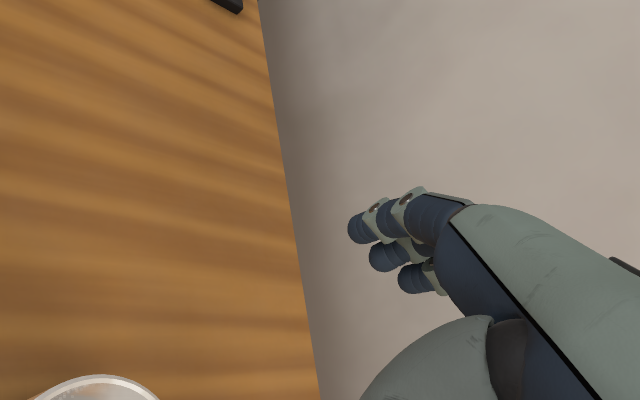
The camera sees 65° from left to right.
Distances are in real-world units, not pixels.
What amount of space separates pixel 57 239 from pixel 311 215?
0.65m

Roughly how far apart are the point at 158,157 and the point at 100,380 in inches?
9.16

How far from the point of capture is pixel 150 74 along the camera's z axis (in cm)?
46.8

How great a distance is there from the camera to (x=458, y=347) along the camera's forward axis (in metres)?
0.08

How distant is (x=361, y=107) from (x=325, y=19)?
241 millimetres

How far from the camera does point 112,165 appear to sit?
0.40 meters

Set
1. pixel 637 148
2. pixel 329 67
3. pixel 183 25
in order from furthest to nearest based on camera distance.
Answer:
1. pixel 329 67
2. pixel 637 148
3. pixel 183 25

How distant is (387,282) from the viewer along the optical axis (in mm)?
823

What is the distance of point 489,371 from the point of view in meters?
0.07

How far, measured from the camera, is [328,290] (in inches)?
35.69

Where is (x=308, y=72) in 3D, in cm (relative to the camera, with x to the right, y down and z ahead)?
(-2.4, -26.5, 105.3)

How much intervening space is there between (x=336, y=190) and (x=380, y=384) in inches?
33.68

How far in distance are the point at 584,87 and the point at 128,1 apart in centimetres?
56.3

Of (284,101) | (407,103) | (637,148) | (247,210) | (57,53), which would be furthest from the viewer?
(284,101)

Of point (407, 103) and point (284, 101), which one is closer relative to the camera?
point (407, 103)

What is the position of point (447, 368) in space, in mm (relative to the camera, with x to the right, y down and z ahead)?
(19, 25, 76)

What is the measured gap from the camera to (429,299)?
0.77 meters

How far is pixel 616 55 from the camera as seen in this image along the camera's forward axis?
2.123ft

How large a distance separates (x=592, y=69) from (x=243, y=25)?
17.85 inches

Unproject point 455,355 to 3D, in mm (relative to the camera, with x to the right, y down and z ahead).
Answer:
(20, 23, 77)

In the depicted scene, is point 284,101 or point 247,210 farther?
point 284,101

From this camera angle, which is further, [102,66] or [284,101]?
[284,101]

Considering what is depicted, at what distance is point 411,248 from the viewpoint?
0.18 metres
